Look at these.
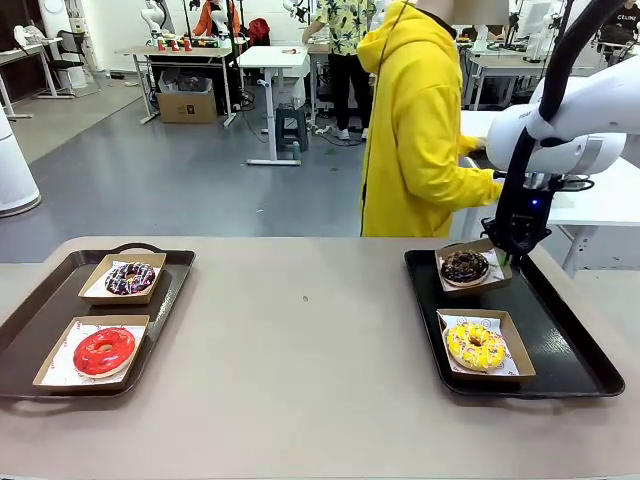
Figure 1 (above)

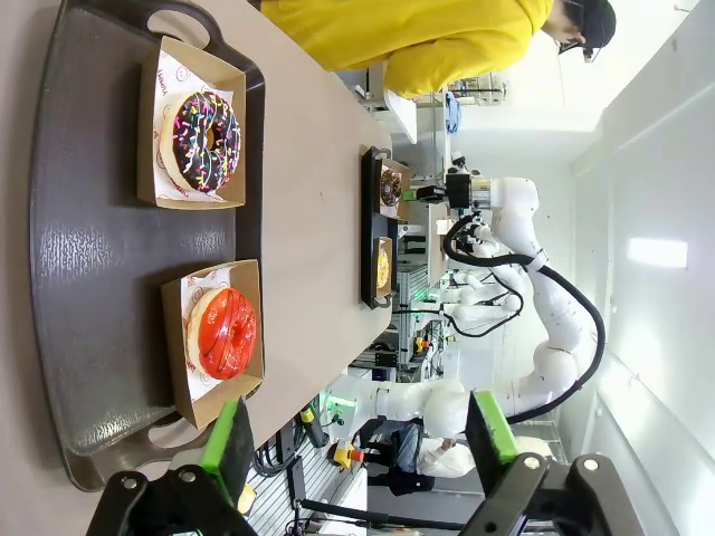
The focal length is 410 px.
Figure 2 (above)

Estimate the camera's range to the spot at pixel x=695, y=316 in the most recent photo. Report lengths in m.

That's 1.866m.

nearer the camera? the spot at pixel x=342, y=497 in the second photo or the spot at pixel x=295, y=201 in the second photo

That's the spot at pixel x=295, y=201 in the second photo.

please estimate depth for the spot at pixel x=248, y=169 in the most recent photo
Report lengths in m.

I'd estimate 0.442m.

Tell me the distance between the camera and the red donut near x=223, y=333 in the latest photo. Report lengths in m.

It's roughly 0.371m from the lens.

